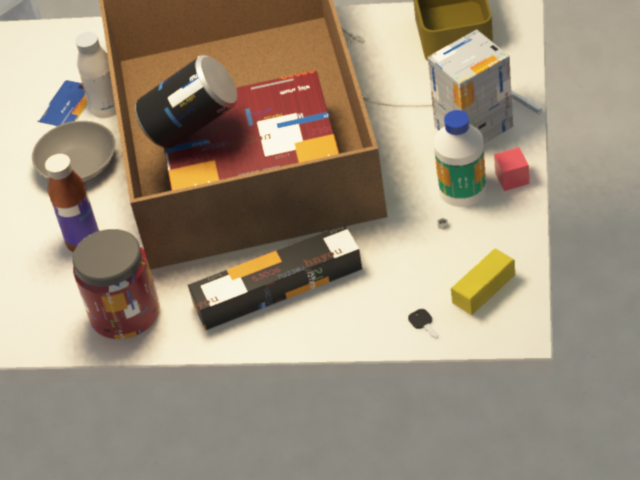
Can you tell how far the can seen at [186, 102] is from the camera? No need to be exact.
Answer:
Roughly 7 ft.
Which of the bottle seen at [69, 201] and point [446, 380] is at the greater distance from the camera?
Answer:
Point [446, 380].
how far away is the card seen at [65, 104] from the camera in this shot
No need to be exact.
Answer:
Roughly 8 ft.
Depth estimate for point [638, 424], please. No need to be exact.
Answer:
Roughly 8 ft.
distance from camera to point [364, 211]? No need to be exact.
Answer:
Roughly 7 ft.
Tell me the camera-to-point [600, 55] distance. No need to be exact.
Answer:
Roughly 10 ft.
